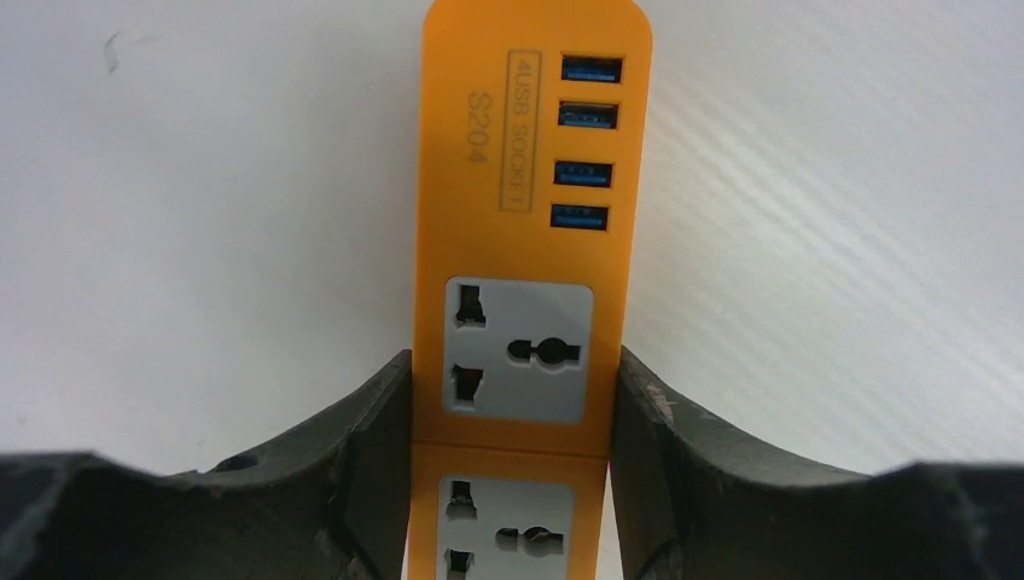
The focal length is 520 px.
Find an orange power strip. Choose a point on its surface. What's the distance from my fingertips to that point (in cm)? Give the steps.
Where the fingertips would meet: at (513, 357), depth ≈ 14.9 cm
Orange power strip: at (533, 145), depth ≈ 11.0 cm
Forward = object depth - fingertip depth = 11.0 - 14.9 = -3.9 cm
Right of the fingertips ≈ 0.5 cm
Down from the fingertips ≈ -4.9 cm
Distance = √(forward² + right² + down²) = √((-3.9)² + 0.5² + (-4.9)²) = 6.3 cm
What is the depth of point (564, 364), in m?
0.121
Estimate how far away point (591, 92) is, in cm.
10.7
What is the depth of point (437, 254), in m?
0.117
